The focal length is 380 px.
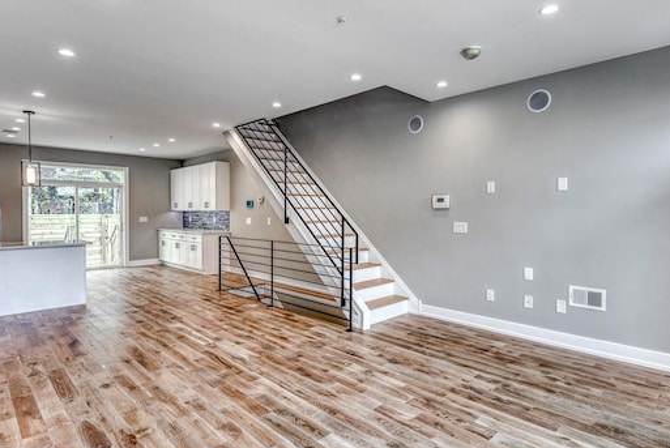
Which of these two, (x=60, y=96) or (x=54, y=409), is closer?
(x=54, y=409)

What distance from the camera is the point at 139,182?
9307mm

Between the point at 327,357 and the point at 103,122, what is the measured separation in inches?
195

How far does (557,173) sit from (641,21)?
4.72 ft

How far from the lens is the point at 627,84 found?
3.30 m

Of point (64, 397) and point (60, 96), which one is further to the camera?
point (60, 96)

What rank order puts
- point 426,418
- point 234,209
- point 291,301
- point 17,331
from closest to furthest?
1. point 426,418
2. point 17,331
3. point 291,301
4. point 234,209

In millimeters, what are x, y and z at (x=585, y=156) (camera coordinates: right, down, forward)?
(2405, -652, 3548)

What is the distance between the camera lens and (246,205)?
804 cm

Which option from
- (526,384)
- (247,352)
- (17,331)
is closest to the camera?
(526,384)

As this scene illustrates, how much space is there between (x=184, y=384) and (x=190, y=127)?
4359 millimetres

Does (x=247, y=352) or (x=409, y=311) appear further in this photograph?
(x=409, y=311)

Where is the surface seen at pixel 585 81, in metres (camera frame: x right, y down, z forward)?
(2.39, -1.36, 3.51)

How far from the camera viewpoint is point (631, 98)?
3280 millimetres

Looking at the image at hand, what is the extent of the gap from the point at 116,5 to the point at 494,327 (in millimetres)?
4517

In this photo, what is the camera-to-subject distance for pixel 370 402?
106 inches

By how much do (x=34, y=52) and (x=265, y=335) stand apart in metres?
3.36

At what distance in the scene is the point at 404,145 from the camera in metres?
5.02

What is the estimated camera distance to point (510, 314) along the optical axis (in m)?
4.13

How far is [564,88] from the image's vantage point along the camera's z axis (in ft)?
11.9

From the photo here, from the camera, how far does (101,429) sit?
7.83ft

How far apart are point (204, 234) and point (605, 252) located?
23.0ft

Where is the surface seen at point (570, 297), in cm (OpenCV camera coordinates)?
(233, 72, 370)
